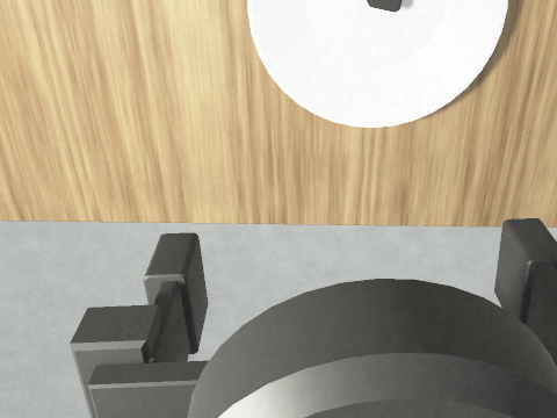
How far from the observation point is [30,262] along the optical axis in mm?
1500

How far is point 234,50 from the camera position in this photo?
44.8 centimetres

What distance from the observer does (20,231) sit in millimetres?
1449

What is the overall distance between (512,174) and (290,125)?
0.186 meters

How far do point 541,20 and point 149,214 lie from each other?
0.347 m

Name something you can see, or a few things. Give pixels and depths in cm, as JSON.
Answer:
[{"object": "plate", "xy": [375, 55], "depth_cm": 43.9}]

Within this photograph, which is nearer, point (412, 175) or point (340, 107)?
point (340, 107)

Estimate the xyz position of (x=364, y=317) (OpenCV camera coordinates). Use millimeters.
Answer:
(12, 15, 85)

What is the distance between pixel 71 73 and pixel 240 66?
0.128 meters

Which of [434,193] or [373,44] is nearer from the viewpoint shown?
[373,44]

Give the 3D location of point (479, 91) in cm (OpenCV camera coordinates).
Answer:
(15.2, -8.9, 45.2)

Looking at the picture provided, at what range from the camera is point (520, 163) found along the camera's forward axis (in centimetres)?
48.4

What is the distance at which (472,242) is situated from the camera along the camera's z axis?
4.545 feet

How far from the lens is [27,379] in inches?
68.39

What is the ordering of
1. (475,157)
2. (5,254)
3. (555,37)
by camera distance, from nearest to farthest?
(555,37), (475,157), (5,254)

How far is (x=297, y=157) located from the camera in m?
0.494

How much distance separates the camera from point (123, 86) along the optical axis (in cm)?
47.0

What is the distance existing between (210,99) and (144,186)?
101mm
